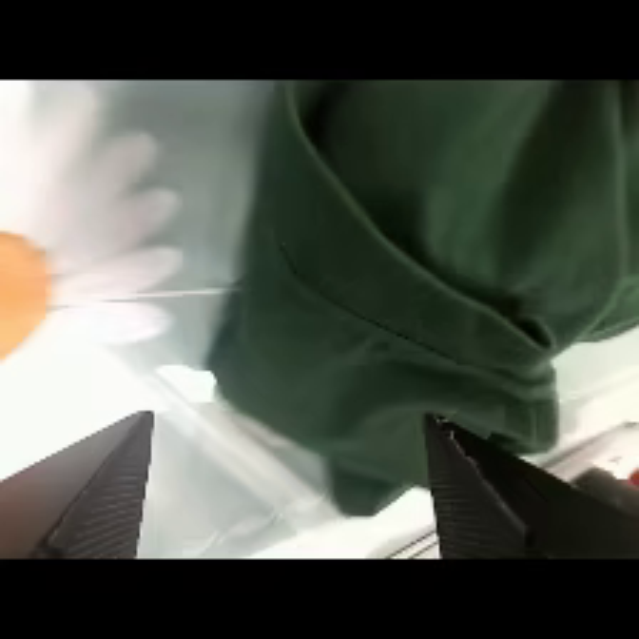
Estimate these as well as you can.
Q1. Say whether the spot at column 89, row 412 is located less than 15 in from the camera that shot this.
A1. Yes

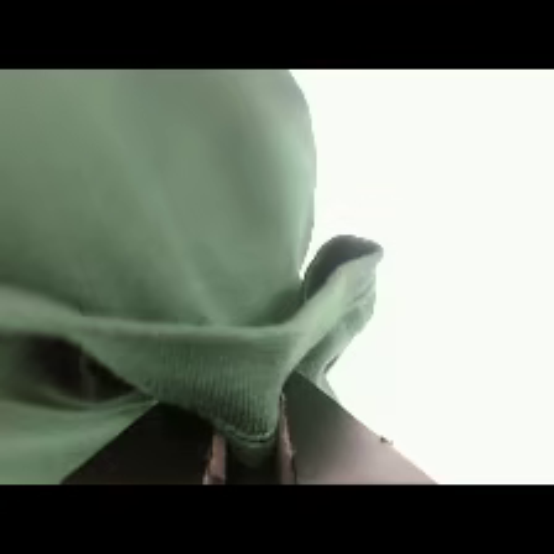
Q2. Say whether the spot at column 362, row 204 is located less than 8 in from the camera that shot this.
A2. No

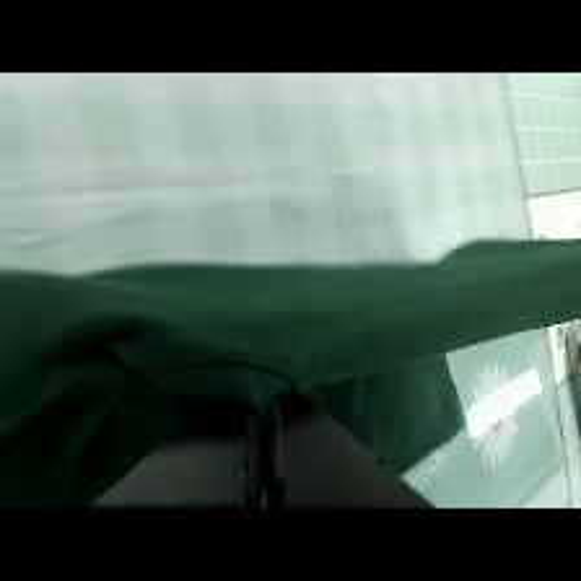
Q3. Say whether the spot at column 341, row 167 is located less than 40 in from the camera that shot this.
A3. Yes

